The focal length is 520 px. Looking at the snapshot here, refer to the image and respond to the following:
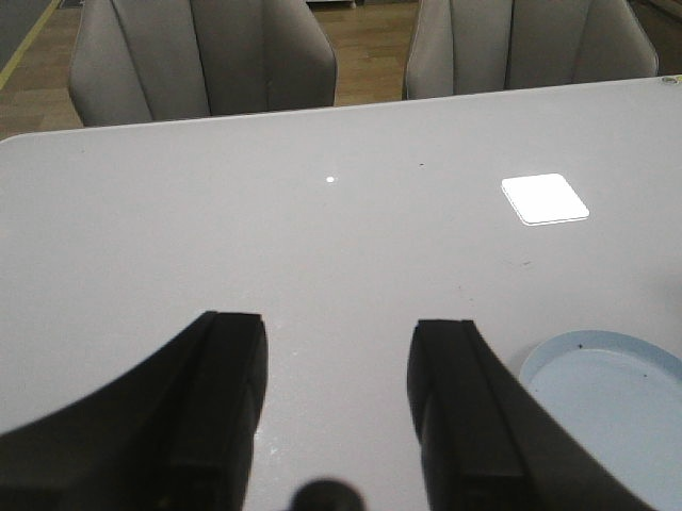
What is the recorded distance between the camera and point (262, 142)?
79.0 centimetres

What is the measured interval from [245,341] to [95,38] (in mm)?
976

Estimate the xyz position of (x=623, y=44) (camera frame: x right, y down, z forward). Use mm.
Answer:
(515, -343, 963)

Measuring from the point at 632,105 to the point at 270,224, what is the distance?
0.635 meters

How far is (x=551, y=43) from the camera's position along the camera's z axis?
3.357 feet

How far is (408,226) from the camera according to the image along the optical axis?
0.651 m

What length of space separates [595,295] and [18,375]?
58.8 cm

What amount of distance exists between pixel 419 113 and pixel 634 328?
18.05 inches

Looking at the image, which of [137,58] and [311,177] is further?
[137,58]

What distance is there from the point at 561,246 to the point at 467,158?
0.198m

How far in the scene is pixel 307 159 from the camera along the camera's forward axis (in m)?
0.757

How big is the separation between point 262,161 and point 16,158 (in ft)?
1.155

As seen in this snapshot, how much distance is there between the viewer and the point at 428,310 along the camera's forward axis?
55.5cm

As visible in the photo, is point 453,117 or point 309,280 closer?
point 309,280

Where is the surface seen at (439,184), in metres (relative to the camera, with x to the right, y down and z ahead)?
(0.133, -0.064, 0.714)

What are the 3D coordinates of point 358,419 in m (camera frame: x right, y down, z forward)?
(0.015, 0.167, 0.464)

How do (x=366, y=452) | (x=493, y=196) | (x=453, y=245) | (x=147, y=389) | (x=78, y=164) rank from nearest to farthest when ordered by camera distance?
1. (x=147, y=389)
2. (x=366, y=452)
3. (x=453, y=245)
4. (x=493, y=196)
5. (x=78, y=164)

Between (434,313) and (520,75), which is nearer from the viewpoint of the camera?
(434,313)

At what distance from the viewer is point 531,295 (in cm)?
56.9

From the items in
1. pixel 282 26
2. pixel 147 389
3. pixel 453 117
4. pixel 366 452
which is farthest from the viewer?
pixel 282 26

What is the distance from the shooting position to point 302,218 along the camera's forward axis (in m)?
0.662

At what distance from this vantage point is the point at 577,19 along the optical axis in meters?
0.995

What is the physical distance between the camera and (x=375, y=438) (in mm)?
453
